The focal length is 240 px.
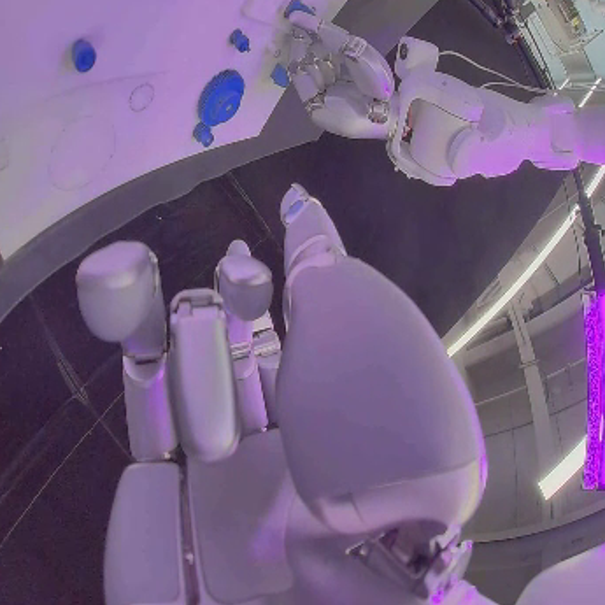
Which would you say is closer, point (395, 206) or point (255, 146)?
point (255, 146)

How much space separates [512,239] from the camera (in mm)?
978

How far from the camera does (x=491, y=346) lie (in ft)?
7.09

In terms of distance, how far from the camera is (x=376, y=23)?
1.023ft

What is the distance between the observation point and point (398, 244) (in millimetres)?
1049

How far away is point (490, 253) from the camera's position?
1.02m

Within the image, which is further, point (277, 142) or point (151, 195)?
point (277, 142)

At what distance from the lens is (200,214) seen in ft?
2.54

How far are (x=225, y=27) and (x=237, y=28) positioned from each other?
1.7 centimetres

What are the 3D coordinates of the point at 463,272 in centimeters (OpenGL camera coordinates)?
(85.0, 11.6, -106.9)

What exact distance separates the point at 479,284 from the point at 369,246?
680 millimetres

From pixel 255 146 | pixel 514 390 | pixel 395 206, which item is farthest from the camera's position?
pixel 514 390

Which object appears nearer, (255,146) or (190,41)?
(190,41)

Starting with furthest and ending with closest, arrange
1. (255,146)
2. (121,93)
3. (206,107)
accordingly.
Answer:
(255,146) > (206,107) > (121,93)

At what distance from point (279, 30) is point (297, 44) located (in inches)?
1.02

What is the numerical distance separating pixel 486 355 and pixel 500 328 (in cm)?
28.9

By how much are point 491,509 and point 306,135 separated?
113.51 inches

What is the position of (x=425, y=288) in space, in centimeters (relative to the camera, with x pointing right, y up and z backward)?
(63.0, 5.2, -111.5)

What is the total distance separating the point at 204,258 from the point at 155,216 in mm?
203

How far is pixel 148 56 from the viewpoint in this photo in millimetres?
113

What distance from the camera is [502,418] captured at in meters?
2.00

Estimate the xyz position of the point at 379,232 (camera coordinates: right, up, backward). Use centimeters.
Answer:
(35.6, 25.8, -103.5)

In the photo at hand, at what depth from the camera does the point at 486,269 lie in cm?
105.0
